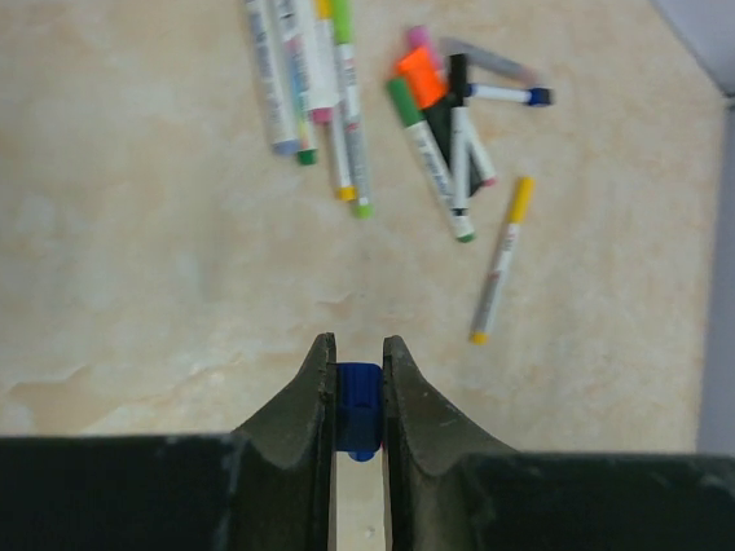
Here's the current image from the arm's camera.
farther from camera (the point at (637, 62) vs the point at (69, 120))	the point at (637, 62)
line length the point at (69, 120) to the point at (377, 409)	7.3 inches
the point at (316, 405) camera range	3.6 inches
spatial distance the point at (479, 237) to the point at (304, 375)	11.7 inches
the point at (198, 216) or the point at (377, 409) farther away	the point at (198, 216)
